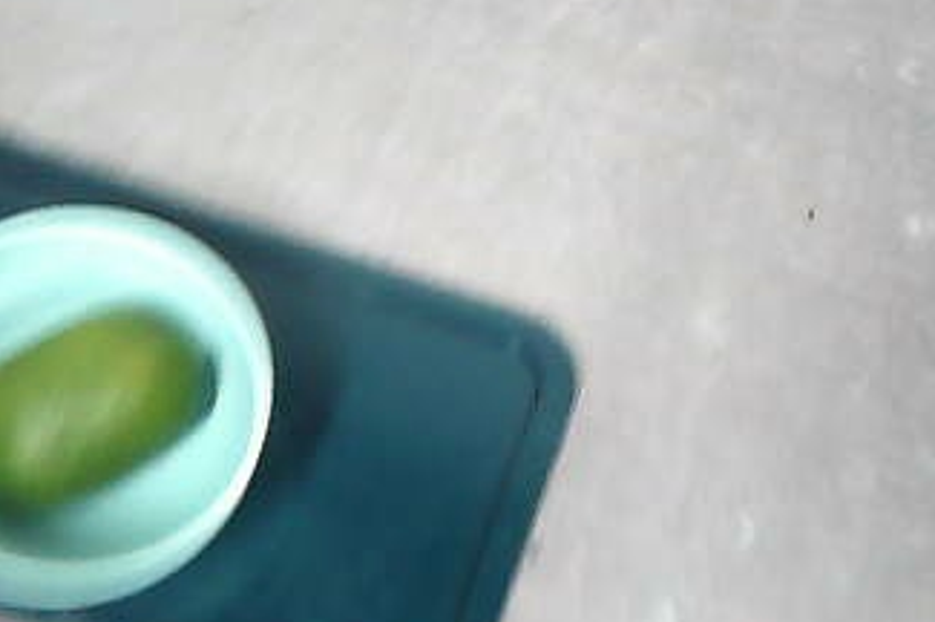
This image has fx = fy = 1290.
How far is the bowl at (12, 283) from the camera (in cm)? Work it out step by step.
True span ≈ 12.5 cm
Opposite edges: (64, 205), (64, 609)
Span in pixels = 609 − 205 = 404 px
Distance = focal length × true span ÷ span in pixels = 1290 × 12.5 ÷ 404 = 39.9 cm
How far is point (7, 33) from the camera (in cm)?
49.1
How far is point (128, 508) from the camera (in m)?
0.405
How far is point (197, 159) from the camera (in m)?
0.482
